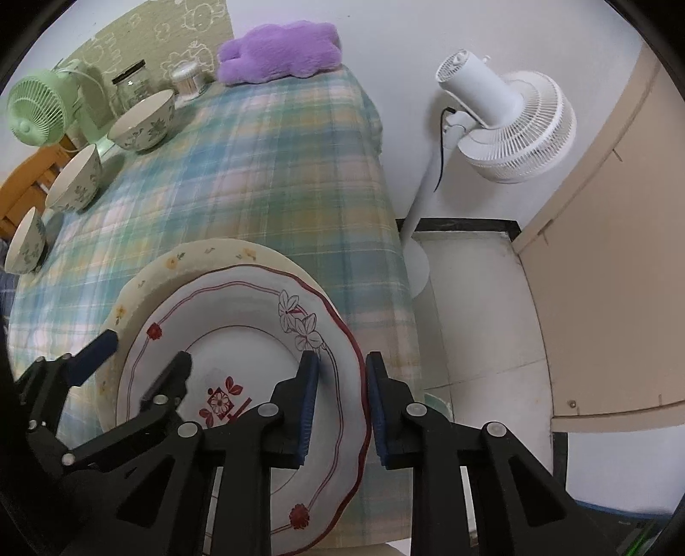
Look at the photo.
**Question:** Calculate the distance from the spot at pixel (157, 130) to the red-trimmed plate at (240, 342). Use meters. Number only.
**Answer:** 0.354

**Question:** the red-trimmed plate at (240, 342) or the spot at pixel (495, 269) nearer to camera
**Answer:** red-trimmed plate at (240, 342)

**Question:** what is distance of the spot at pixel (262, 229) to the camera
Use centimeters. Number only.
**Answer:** 22.7

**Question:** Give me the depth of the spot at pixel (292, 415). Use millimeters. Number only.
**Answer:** 78

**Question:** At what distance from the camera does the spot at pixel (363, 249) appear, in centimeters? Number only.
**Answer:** 21.7

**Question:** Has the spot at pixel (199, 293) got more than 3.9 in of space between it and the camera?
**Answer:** yep

